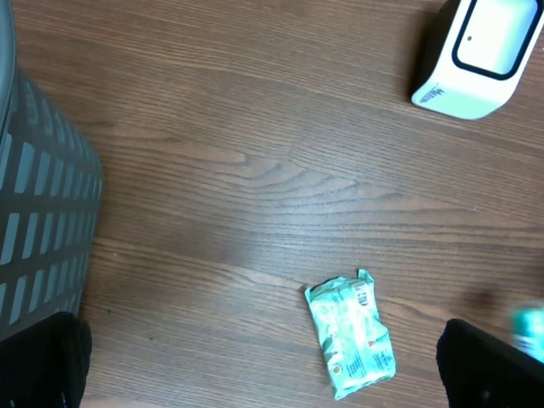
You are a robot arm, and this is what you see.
What gripper opening do I need for the packet seen at x=353, y=333, in millimeters? Answer in a sentence.
Answer: For the packet seen at x=353, y=333, the width is 68 mm.
In three-dimensional space, how far apart are the grey slatted basket seen at x=20, y=236 and the packet seen at x=353, y=333, in millimeters? Answer in a sentence.
Answer: The straight-line distance between the grey slatted basket seen at x=20, y=236 and the packet seen at x=353, y=333 is 317 mm.
In this picture, how far from the camera is the grey slatted basket seen at x=20, y=236, in millimeters? Answer in a sentence.
Answer: In this image, the depth of the grey slatted basket seen at x=20, y=236 is roughly 197 mm.
